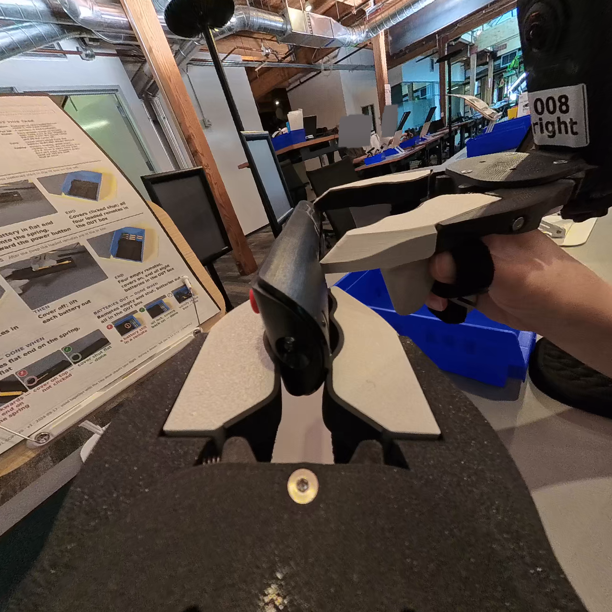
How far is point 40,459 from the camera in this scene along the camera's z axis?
1482 mm

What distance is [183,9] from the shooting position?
4.520ft

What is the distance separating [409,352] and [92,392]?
0.38 meters

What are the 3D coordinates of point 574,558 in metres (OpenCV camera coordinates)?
(0.209, 0.196, 0.200)

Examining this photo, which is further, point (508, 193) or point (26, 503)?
point (26, 503)

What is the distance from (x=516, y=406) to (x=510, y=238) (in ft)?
0.87

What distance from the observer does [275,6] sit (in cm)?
430.8

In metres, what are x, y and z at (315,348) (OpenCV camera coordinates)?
(0.003, 0.012, 0.074)

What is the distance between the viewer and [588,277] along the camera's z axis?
0.515ft

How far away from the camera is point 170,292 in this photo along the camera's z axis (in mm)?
389

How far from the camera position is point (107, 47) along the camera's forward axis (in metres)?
2.91

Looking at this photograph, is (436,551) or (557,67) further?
(557,67)

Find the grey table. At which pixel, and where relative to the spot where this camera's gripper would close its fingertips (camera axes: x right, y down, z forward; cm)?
(563,496), offset (23.3, 18.0, 8.7)

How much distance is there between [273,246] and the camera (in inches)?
3.73

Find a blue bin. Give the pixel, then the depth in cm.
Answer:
[447, 331], 32.5 cm

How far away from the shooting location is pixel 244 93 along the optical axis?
5.00 m

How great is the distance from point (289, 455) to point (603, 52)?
1.322 ft

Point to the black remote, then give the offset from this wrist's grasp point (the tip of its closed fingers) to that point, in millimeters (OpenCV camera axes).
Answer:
(295, 298), offset (-2, 6, -75)

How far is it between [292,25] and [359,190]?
5.16m

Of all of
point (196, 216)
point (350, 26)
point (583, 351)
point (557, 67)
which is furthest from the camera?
point (350, 26)
